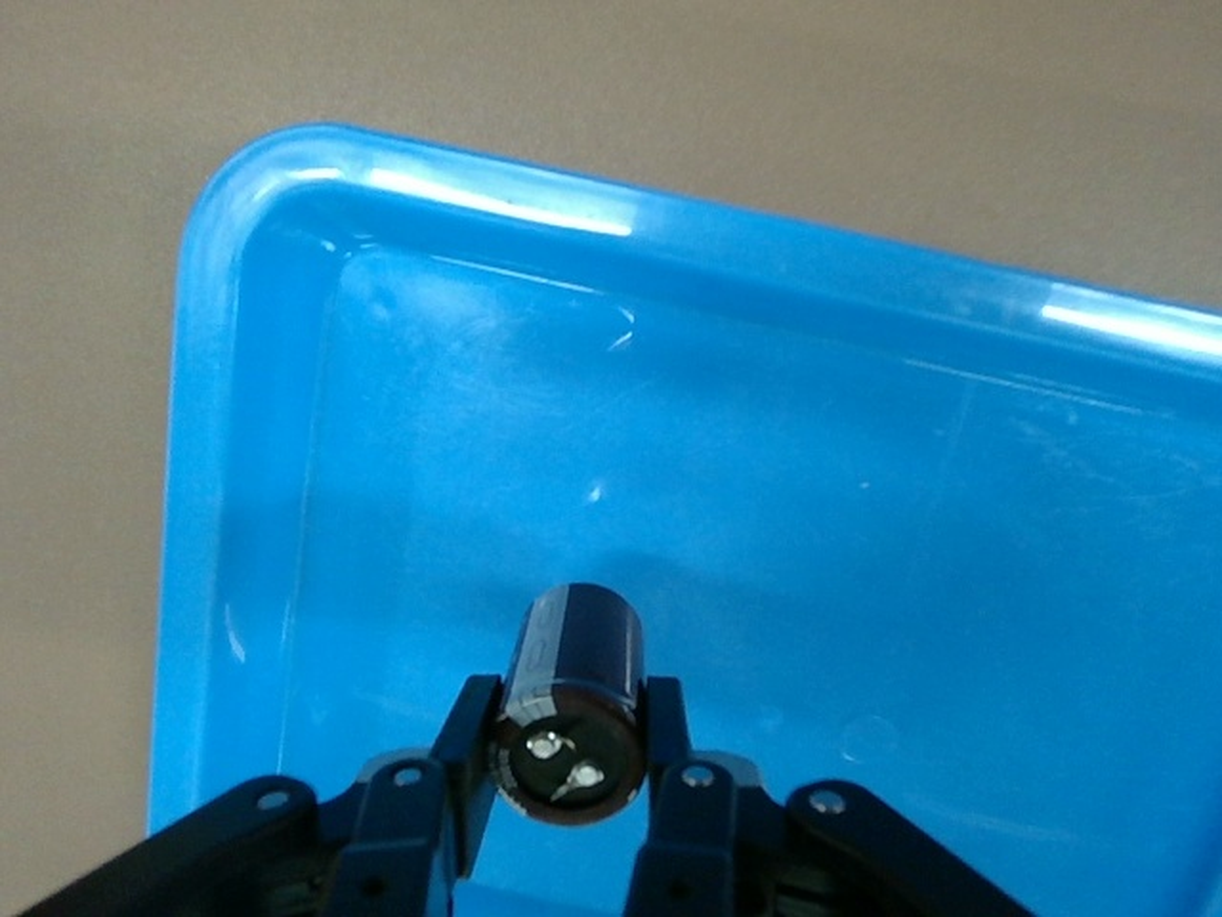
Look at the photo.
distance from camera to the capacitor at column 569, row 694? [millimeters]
132
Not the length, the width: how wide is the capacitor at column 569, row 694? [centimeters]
2.6
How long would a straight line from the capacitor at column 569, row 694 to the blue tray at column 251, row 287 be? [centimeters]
11.7
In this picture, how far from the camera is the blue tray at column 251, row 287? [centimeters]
16.9
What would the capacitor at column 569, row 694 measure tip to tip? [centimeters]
5.1
